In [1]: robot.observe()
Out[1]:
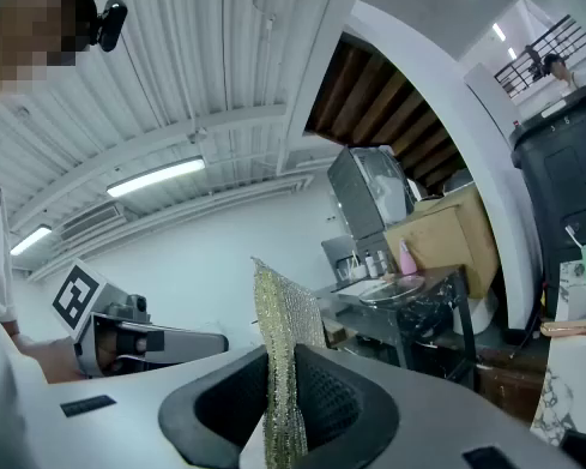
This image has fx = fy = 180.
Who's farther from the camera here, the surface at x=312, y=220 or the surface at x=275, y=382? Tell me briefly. Probably the surface at x=312, y=220.
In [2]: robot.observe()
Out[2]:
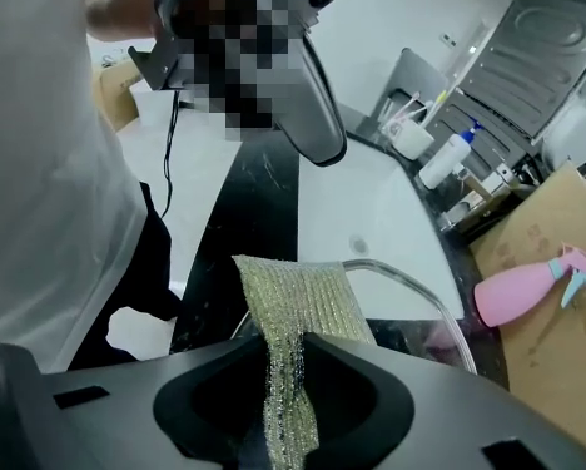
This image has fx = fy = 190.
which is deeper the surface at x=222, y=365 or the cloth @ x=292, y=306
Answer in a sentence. The cloth @ x=292, y=306 sits farther back.
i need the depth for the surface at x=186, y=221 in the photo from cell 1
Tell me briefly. Close to 2.89 metres.
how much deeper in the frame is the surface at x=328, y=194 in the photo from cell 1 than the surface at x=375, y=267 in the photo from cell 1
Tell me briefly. Estimated 2.42 metres.
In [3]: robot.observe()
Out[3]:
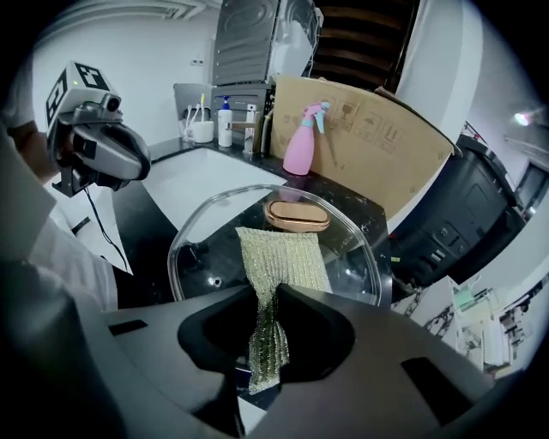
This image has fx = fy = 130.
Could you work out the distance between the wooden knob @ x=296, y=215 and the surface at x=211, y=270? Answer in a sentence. My estimate is 0.12 metres.
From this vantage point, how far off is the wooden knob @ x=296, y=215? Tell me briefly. About 0.13 metres from the camera.
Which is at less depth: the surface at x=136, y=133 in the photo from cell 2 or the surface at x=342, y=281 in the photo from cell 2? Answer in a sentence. The surface at x=342, y=281 in the photo from cell 2 is closest.
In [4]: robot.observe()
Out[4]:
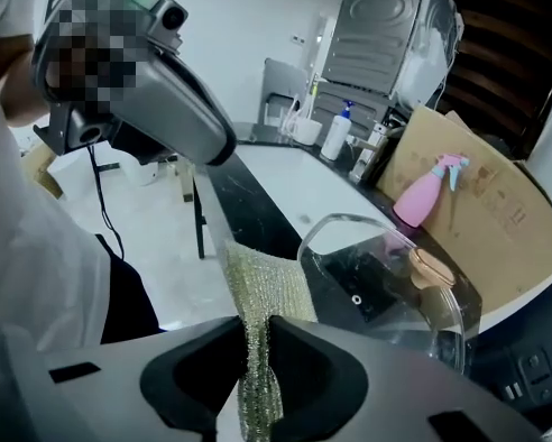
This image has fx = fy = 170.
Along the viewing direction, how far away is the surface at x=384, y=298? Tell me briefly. Around 0.19 metres.
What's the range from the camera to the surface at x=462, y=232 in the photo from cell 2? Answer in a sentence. The camera is 0.35 metres from the surface at x=462, y=232 in the photo from cell 2.
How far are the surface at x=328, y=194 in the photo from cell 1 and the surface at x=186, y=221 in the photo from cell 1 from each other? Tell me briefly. Estimated: 2.74 metres.
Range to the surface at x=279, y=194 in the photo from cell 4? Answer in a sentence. That's 0.32 metres.
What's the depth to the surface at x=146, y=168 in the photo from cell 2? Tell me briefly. 1.26 metres.
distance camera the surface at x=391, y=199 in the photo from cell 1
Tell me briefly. Close to 1.49 metres.
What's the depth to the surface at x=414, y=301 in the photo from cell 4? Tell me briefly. 0.20 metres, roughly.
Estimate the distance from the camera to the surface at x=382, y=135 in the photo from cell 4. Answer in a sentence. That's 0.42 metres.
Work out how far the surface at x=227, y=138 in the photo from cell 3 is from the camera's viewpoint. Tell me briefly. Roughly 0.46 metres.
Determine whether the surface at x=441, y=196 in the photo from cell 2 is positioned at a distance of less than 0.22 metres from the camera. Nope
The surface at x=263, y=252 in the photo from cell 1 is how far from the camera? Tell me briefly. 3.05 metres.
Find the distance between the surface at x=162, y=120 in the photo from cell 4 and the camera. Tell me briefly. Depth: 0.06 metres.
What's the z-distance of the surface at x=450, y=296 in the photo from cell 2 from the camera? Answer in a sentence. The depth is 0.25 metres.
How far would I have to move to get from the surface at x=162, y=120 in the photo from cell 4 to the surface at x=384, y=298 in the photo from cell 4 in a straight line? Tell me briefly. Best guess: 0.28 metres.
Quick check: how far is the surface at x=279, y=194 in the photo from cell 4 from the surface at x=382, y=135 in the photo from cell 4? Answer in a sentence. I'd say 0.37 metres.
